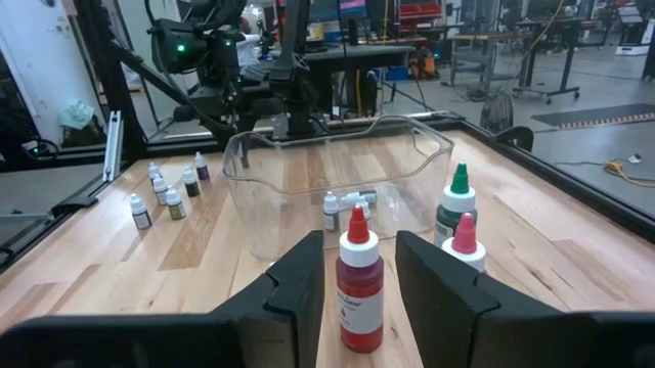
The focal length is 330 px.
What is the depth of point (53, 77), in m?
2.828
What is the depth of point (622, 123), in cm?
251.2
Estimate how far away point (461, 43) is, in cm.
315.1
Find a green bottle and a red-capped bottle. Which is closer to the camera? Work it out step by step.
Green bottle: pixel (457, 202), depth ≈ 28.3 cm
Red-capped bottle: pixel (360, 265), depth ≈ 22.2 cm
Compare the depths: 22.2 < 28.3
Closer to the camera: red-capped bottle
